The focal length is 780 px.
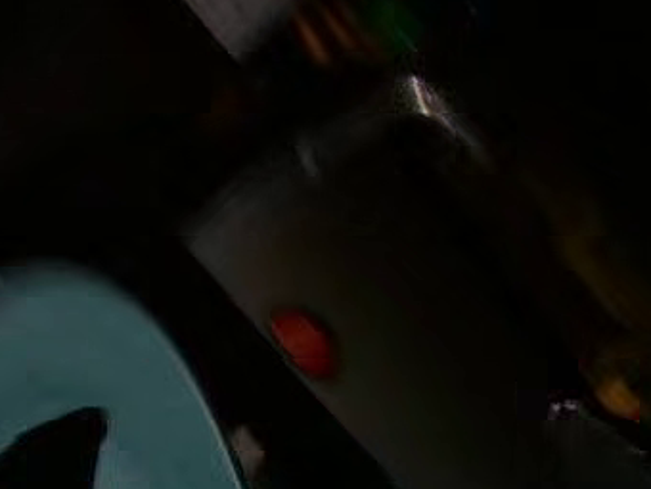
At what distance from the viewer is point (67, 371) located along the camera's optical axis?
0.634 ft

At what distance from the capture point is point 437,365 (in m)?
0.391

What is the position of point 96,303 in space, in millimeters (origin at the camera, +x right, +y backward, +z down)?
(-55, -179, 14)

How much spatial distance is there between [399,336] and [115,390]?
8.97 inches

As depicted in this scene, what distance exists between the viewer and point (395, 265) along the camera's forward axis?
0.386 m

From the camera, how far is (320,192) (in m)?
0.374

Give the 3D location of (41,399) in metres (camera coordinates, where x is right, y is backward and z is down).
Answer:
(-0.078, -0.202, 0.042)

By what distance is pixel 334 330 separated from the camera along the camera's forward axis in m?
0.385

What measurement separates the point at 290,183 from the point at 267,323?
0.264ft

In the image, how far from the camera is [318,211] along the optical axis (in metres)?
0.376

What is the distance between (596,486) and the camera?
0.097m

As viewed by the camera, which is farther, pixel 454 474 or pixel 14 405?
pixel 454 474

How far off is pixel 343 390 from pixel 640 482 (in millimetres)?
318

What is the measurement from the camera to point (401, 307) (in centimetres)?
38.5

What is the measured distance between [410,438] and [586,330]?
4.22 inches

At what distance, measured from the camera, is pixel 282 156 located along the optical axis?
0.380m

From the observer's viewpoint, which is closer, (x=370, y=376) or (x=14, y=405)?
(x=14, y=405)

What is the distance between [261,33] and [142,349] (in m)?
0.353

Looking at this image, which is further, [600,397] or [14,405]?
[600,397]

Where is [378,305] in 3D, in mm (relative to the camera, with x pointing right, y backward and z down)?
(25, -383, 30)

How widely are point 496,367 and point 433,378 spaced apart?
3.6 cm
